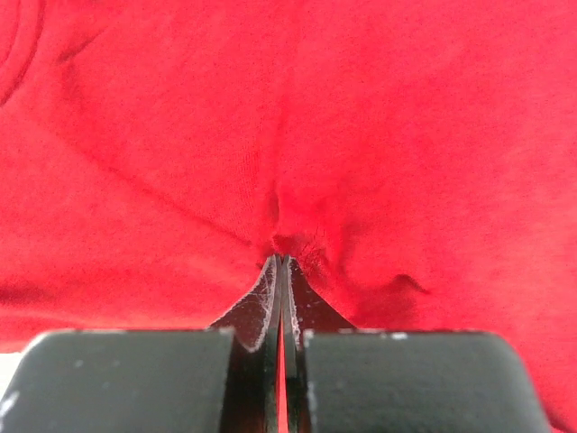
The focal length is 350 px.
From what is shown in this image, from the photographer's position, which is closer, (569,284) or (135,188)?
(135,188)

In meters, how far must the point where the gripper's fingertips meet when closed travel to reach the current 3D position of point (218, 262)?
0.03

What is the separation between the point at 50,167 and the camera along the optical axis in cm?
13.2

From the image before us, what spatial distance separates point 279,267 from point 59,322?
0.10m

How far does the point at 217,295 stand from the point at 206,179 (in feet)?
0.17

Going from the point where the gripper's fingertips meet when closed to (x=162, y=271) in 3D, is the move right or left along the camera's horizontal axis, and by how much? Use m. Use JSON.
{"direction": "left", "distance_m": 0.052}

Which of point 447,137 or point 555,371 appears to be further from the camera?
point 555,371

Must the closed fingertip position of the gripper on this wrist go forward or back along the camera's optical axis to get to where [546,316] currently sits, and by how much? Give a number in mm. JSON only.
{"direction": "forward", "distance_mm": 20}

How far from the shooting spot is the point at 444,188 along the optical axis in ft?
0.49

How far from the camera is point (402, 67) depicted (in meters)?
0.13

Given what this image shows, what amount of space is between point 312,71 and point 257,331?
9.8 cm

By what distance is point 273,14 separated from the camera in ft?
0.42

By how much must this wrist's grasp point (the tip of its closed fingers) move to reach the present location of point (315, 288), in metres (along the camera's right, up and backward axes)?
(0.015, -0.010, -0.005)

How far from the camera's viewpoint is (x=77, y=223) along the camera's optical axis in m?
0.14

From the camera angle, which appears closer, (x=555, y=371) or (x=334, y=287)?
(x=334, y=287)

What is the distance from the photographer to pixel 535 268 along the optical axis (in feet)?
0.54

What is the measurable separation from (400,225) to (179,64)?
108 millimetres

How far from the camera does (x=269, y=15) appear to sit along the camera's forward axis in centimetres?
12.7

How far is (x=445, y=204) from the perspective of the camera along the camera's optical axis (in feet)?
0.49

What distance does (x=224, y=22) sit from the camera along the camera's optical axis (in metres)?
0.13

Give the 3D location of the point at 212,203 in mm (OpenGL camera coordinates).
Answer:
(-30, 6, -144)

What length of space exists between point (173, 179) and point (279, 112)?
50 mm

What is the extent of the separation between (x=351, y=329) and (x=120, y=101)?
0.12 meters

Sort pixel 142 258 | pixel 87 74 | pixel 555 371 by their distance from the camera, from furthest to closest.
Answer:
1. pixel 555 371
2. pixel 142 258
3. pixel 87 74

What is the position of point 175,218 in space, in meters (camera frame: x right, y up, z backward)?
(-0.045, -0.001, -0.143)

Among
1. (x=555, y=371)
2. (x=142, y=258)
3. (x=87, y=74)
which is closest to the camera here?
(x=87, y=74)

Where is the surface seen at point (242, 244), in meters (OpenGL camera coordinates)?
(-0.018, -0.011, -0.148)
